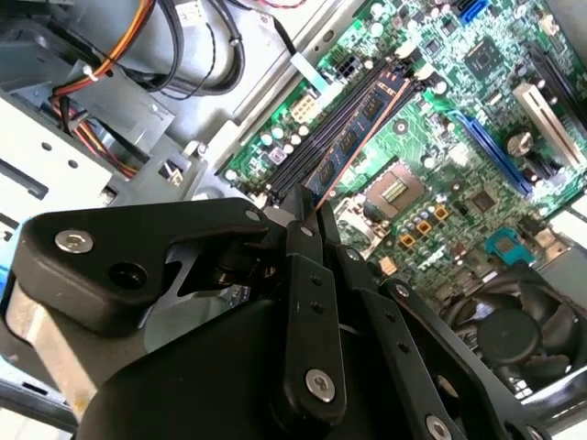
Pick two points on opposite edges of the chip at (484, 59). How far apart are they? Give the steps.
Real size ≈ 2.2 cm
Edges: (474, 48), (494, 70)
Size in the image = √((494 − 474)² + (70 − 48)²) = 30 px
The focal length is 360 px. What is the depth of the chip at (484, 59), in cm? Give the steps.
Depth = focal length × real size ÷ size in the image = 360 × 2.2 ÷ 30 = 26.4 cm
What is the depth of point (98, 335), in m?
0.07
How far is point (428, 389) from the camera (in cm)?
7.2
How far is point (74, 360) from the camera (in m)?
0.06
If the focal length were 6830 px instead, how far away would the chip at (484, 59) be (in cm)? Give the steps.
Depth = focal length × real size ÷ size in the image = 6830 × 2.2 ÷ 30 = 500.9 cm
